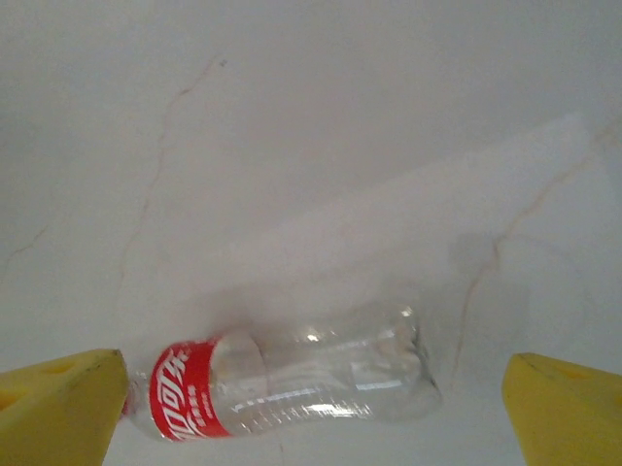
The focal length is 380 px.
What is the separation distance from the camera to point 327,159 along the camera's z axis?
25.4cm

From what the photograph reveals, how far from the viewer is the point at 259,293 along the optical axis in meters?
0.269

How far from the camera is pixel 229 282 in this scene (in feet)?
0.915

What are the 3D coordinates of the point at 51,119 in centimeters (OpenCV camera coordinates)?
(-24.8, -10.9, 36.3)

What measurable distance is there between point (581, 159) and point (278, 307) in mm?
198

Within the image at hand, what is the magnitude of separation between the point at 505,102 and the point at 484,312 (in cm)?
11.9

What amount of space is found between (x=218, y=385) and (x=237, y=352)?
23 mm

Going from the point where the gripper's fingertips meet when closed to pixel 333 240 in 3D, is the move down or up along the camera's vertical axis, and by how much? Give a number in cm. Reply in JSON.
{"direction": "up", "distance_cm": 2.9}

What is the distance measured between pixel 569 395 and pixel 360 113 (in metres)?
0.206

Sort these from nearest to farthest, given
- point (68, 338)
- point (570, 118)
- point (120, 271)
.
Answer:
1. point (570, 118)
2. point (120, 271)
3. point (68, 338)

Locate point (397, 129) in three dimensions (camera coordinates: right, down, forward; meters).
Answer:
(0.055, -0.064, 0.237)

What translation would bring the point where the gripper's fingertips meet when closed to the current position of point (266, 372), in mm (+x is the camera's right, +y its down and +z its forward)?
(-28, 55, 150)

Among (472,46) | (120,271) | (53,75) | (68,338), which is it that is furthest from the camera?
(53,75)

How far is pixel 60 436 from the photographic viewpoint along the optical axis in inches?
2.83

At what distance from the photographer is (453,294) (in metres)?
0.221

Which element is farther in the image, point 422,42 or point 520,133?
point 422,42

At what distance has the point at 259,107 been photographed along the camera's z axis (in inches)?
10.84

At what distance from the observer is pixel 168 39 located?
1.020 ft

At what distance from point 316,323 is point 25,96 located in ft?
1.223

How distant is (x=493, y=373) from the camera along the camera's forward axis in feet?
0.693

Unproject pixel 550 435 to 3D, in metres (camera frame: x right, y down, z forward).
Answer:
(0.049, 0.041, 0.077)

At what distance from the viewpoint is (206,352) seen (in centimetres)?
22.5

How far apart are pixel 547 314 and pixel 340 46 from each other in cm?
20.6

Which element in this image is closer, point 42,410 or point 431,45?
point 42,410

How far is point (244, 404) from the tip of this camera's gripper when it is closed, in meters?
0.150

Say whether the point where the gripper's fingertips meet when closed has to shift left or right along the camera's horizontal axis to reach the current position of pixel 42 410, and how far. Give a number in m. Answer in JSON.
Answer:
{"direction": "left", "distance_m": 0.049}
